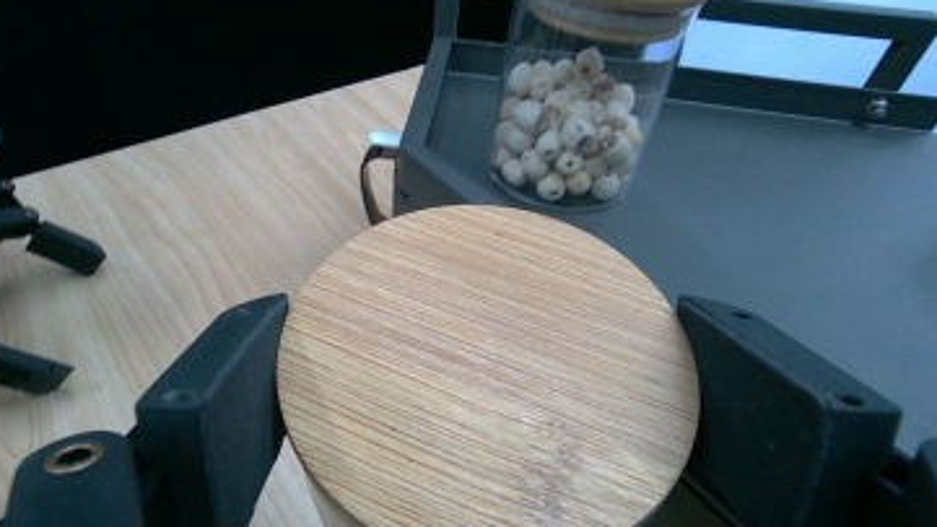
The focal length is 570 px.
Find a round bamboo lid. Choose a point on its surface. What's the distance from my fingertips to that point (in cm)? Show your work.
Where the fingertips would meet: pixel (473, 330), depth ≈ 11.2 cm
Round bamboo lid: pixel (489, 380), depth ≈ 8.7 cm
Forward = object depth − fingertip depth = 8.7 − 11.2 = -2.5 cm
Right of the fingertips ≈ 0.0 cm
Down from the fingertips ≈ 0.6 cm
Straight-line distance = √(forward² + right² + down²) = √((-2.5)² + 0.0² + 0.6²) = 2.6 cm
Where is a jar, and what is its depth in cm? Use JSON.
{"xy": [598, 35], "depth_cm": 18.3}
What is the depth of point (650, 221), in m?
0.234
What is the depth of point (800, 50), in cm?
141.8
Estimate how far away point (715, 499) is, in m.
0.153
